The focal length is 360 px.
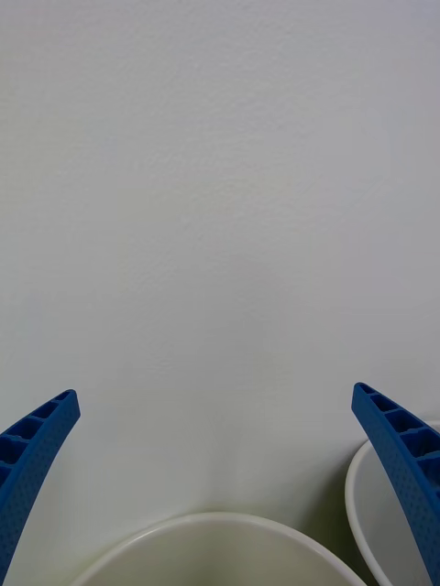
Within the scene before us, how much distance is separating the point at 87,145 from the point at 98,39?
5.0cm

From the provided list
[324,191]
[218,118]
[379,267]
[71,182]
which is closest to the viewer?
[71,182]

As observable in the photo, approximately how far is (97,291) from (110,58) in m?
0.117

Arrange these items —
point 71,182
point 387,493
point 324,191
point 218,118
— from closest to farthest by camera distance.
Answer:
point 71,182 < point 218,118 < point 324,191 < point 387,493

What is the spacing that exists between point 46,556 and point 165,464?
0.286 ft

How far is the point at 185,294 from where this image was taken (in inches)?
8.39

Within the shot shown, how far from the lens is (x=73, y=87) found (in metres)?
0.172

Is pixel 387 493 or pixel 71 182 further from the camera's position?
pixel 387 493

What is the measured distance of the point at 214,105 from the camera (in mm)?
201

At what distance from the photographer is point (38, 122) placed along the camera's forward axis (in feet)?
0.555

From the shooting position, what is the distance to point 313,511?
0.307 meters

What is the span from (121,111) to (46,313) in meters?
0.110

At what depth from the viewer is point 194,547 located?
0.247 m

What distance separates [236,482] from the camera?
265 mm

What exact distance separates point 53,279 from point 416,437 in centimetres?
16.9

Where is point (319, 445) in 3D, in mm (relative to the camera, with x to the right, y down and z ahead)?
(82, 123, 293)

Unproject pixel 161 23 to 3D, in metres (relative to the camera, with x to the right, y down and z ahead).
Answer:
(-0.029, -0.139, 0.183)

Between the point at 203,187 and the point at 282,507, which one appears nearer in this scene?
the point at 203,187

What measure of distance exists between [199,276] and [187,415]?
0.298 feet

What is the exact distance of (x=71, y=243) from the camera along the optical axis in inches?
7.19

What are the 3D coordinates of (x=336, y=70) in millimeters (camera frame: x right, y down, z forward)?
(76, -145, 229)

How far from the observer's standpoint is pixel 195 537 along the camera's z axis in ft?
0.812
